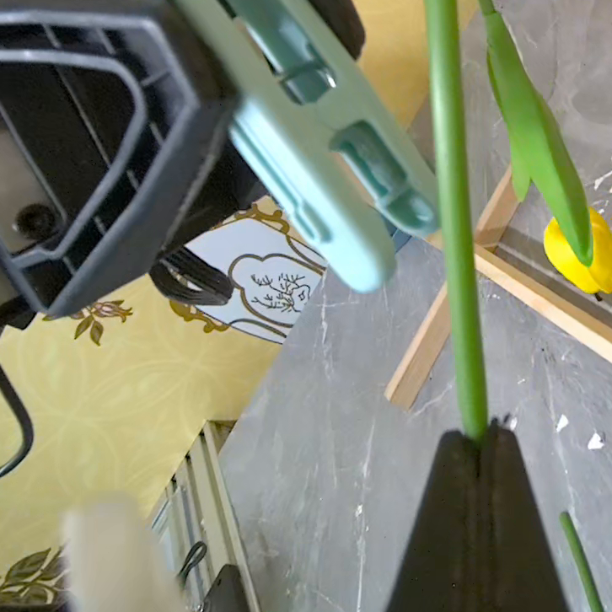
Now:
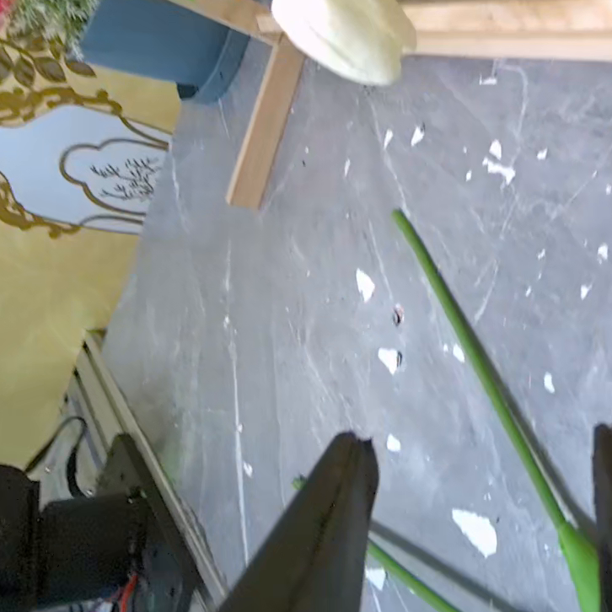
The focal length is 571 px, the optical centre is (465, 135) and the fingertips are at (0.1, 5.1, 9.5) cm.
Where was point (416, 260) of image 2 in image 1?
[579, 580]
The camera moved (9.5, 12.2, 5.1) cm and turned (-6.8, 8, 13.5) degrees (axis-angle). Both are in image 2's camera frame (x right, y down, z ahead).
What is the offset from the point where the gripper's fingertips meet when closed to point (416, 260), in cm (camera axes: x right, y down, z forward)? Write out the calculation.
Same point in image 1: (579, 580)
Lens distortion: small, but non-square pixels can throw off triangulation
Estimated depth: about 31.5 cm
Right of the camera: about -2.7 cm
Down from the camera: about 6.4 cm
From the fingertips = (right, down, depth) - fingertips = (-2.7, 6.4, 31.5) - (0.1, 5.1, 9.5) = (-2.8, 1.3, 22.0) cm
Between the fingers? no
